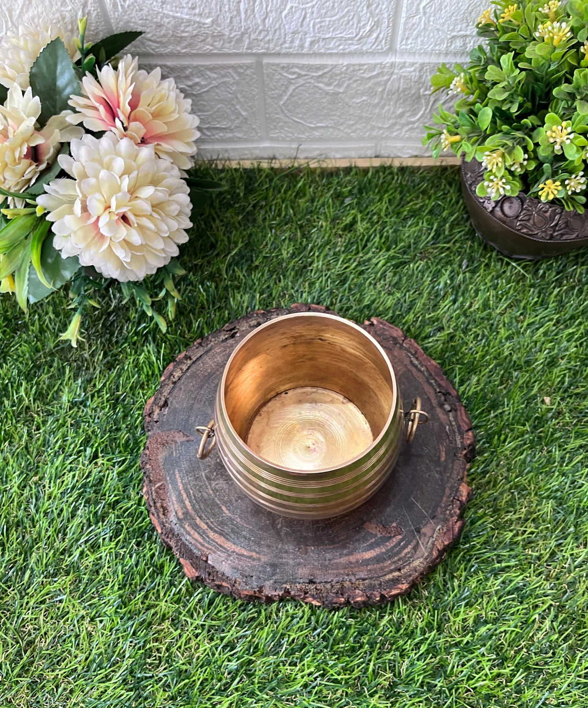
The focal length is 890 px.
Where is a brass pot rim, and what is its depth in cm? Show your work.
Location: (330, 318)
Endpoints: (221, 382), (396, 400)
Apparent size = sqrt((396 - 221)**2 + (400 - 382)**2) = 176 px
Real size ~ 10.1 cm
Distance from the camera = focal length * real size / apparent size = 890 * 10.1 / 176 = 51.1 cm
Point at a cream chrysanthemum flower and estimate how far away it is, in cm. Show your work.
Location: (117, 207)
Endpoints: (59, 156), (177, 254)
Apparent size = sqrt((177 - 59)**2 + (254 - 156)**2) = 153 px
Real size ~ 9.4 cm
Distance from the camera = focal length * real size / apparent size = 890 * 9.4 / 153 = 54.7 cm
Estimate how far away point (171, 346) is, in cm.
64.2
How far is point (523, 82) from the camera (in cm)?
57.4
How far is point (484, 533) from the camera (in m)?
0.582
